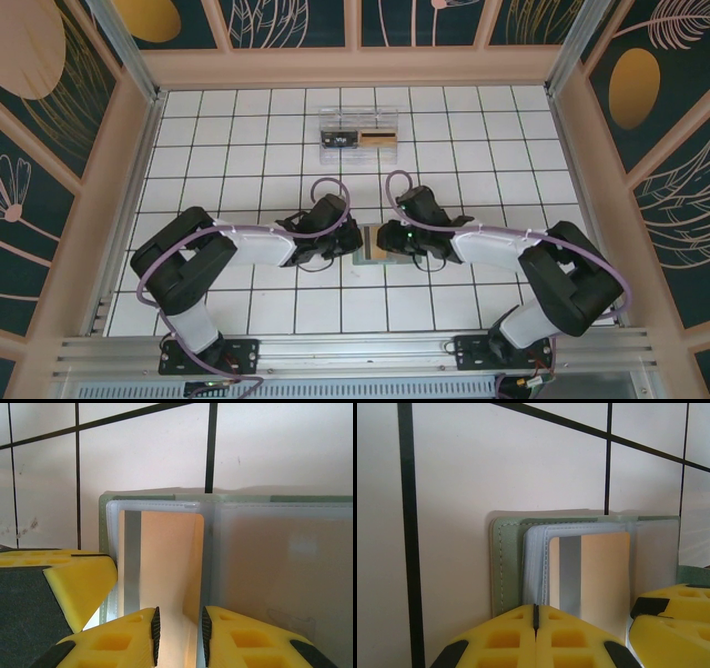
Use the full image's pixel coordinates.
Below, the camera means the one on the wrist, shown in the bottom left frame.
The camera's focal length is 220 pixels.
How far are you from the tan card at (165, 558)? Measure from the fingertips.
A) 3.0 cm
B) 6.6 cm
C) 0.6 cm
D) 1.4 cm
A)
